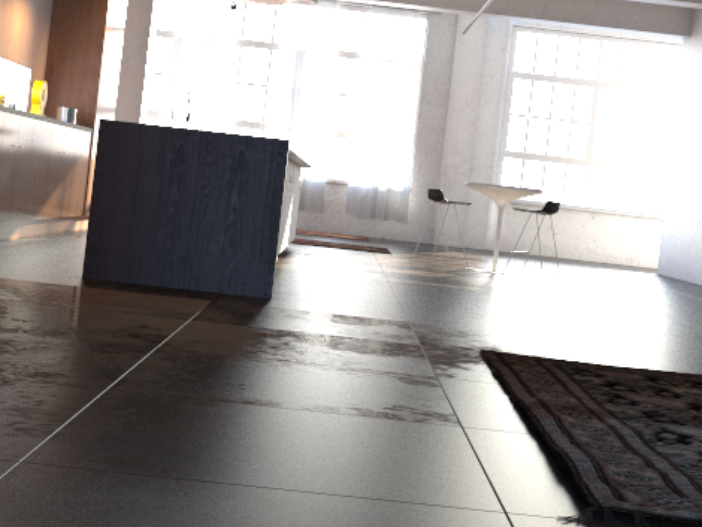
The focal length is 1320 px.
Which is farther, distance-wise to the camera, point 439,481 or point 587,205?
point 587,205

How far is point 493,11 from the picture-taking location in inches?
740

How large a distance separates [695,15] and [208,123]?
7913mm

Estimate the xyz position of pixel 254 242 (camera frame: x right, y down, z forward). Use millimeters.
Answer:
(-578, -128, 7970)

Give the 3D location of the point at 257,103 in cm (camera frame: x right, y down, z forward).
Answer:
(-154, -263, 2169)

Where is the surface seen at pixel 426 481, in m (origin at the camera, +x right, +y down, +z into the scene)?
(0.19, 0.53, 3.28)

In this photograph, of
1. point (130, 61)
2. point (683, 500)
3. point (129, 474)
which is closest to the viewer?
point (129, 474)

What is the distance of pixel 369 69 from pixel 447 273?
9189 millimetres

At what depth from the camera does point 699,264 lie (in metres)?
17.2

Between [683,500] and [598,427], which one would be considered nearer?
[683,500]

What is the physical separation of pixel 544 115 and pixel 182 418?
1874cm

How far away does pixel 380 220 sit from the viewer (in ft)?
71.1

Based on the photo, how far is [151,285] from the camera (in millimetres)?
7972

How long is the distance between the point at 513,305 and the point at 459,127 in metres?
12.1

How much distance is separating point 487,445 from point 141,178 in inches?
178

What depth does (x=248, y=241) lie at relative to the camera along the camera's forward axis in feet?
26.1

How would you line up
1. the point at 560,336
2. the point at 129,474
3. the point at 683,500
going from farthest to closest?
the point at 560,336 → the point at 683,500 → the point at 129,474

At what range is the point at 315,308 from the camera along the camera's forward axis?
768cm

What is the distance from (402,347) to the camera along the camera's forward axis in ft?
20.2

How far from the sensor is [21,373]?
13.9ft

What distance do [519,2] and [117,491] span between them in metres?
16.8

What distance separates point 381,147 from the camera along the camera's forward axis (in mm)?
21551

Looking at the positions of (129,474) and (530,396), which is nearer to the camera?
(129,474)
